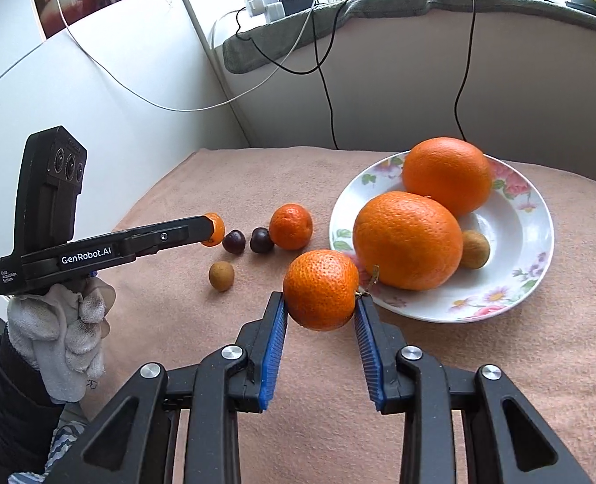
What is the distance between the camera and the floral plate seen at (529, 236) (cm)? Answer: It's 14.7 centimeters away.
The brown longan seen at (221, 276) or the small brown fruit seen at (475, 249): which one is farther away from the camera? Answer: The brown longan is deeper.
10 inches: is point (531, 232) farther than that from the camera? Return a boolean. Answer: false
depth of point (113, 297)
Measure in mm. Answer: That's 196 millimeters.
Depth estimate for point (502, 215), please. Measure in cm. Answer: 17.9 centimeters, roughly.
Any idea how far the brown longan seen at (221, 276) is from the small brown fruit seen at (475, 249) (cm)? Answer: That's roughly 20.9 centimeters.
